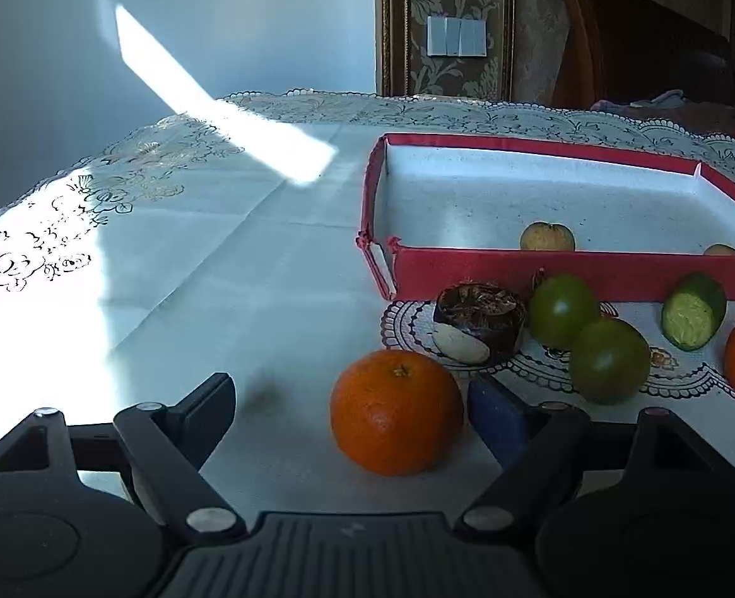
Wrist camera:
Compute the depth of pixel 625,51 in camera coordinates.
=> 116.6cm.
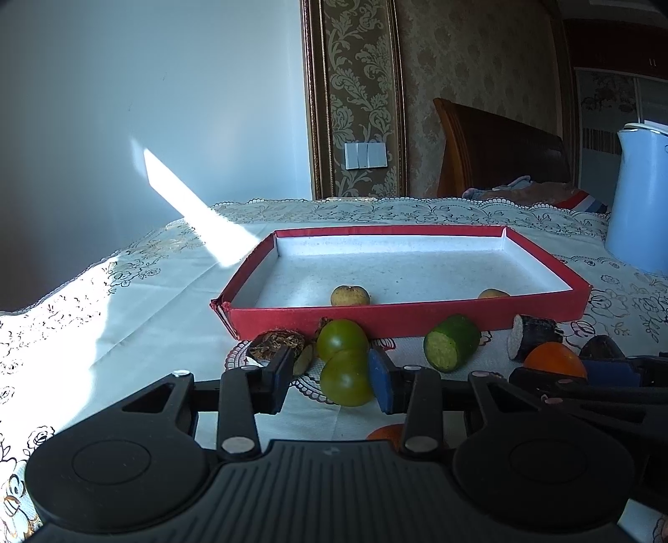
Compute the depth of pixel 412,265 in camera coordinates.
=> 34.7cm.
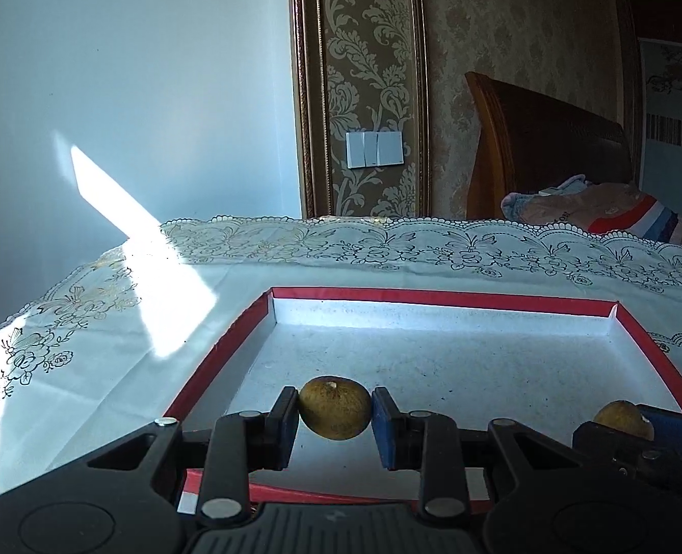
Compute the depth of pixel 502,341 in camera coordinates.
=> 28.5cm.
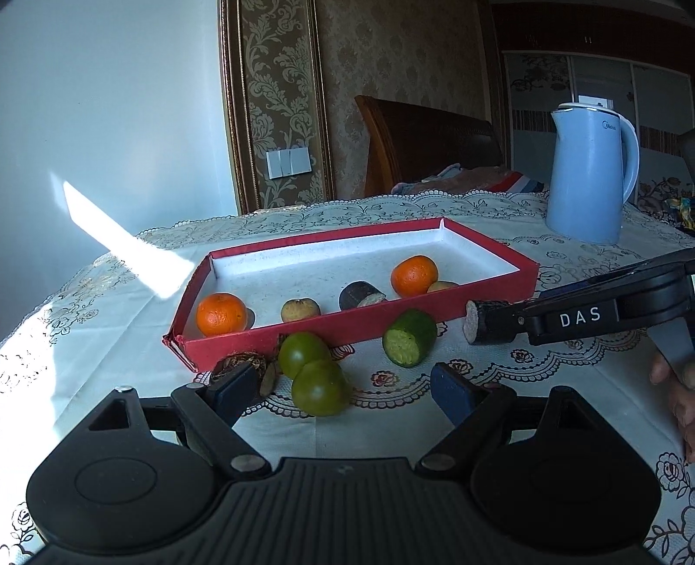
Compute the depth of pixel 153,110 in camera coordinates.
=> 69.1cm.
